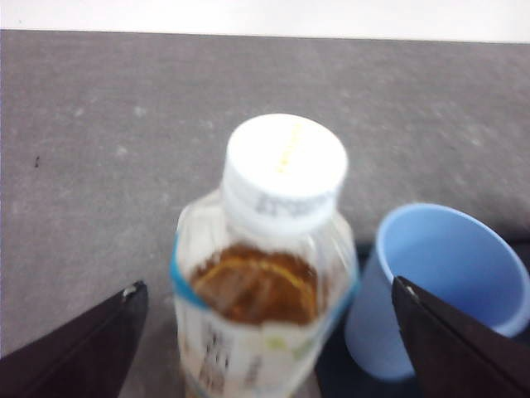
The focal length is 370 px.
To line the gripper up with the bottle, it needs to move 0.003 m to the left.
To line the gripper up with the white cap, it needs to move 0.003 m to the right.
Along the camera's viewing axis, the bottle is 0.116 m out.
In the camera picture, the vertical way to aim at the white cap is up.
